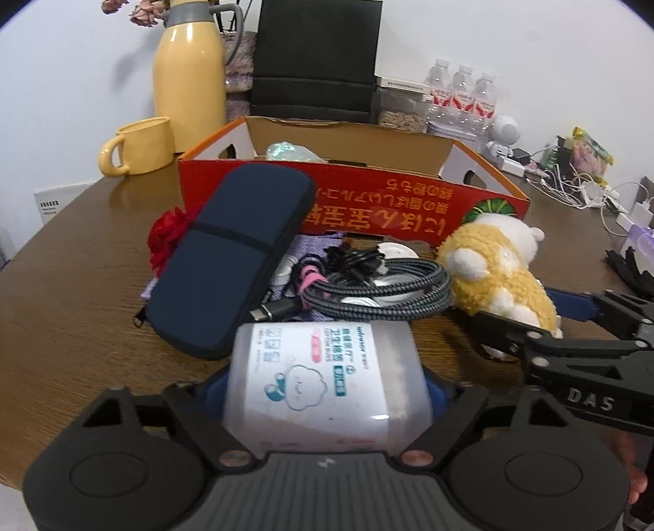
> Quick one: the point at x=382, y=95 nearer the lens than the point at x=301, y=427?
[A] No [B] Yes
A
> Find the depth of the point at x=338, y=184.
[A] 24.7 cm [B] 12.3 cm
A
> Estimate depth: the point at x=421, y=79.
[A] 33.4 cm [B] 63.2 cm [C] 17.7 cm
B
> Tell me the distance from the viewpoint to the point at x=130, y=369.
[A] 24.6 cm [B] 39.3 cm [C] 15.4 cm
C
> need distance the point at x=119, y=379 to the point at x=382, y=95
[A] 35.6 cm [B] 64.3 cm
B
